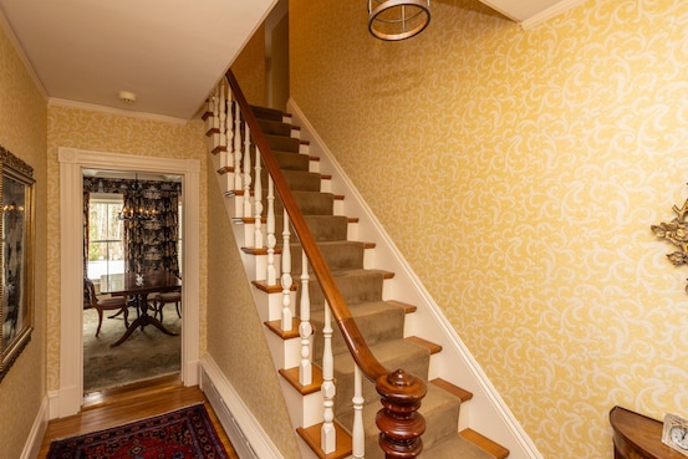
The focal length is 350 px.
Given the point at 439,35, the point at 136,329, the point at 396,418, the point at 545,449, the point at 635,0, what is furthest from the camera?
the point at 136,329

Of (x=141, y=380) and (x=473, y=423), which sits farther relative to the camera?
(x=141, y=380)

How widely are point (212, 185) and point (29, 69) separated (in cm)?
139

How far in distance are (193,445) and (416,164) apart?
242 centimetres

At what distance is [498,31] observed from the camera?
1831mm

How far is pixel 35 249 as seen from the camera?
2096mm

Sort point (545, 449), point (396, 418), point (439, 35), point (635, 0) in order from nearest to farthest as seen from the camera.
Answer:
1. point (396, 418)
2. point (635, 0)
3. point (545, 449)
4. point (439, 35)

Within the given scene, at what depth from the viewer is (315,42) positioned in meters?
3.42

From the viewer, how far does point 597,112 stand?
4.85 feet

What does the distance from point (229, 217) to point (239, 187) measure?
0.25m

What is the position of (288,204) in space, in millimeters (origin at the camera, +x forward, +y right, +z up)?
(1747, -283, 123)

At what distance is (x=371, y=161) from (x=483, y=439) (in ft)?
6.23

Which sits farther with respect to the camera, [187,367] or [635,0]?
[187,367]

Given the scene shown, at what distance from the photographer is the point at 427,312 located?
7.19 ft

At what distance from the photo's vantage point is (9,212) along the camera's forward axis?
63.6 inches

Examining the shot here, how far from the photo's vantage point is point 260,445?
1.97 meters

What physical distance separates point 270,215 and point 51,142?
199 cm

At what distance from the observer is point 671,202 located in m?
1.30

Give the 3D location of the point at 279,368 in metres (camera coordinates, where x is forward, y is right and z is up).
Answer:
(1.78, -0.34, -0.72)

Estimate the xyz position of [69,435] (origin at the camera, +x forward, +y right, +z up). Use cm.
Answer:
(242, -197, -148)

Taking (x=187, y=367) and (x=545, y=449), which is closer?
(x=545, y=449)

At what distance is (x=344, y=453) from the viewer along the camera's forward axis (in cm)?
145

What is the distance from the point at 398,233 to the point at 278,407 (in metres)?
1.31
